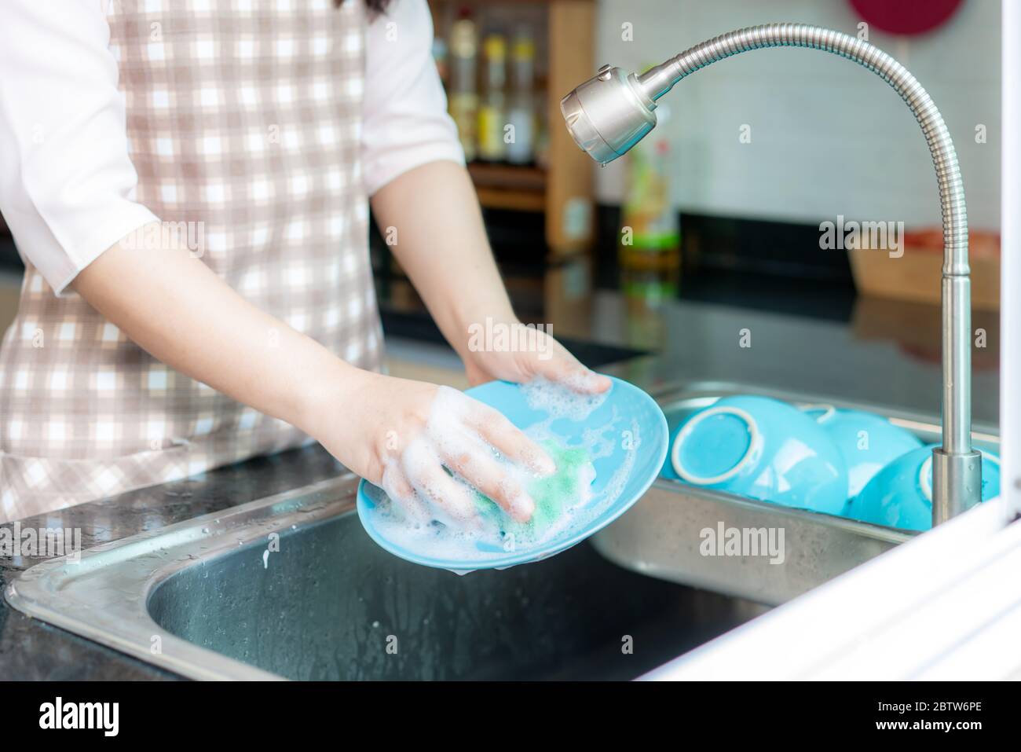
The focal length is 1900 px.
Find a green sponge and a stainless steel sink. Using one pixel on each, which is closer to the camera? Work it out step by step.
Green sponge: pixel (545, 493), depth ~ 117.7 cm
Stainless steel sink: pixel (442, 618), depth ~ 138.5 cm
Depths: 117.7 < 138.5
Closer to the camera: green sponge
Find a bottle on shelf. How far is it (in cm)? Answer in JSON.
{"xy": [650, 206], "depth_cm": 248.7}
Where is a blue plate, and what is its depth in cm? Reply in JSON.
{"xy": [621, 449], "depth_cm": 125.0}
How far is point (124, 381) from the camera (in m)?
1.368
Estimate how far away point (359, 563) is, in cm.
131.4
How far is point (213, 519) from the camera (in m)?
1.246
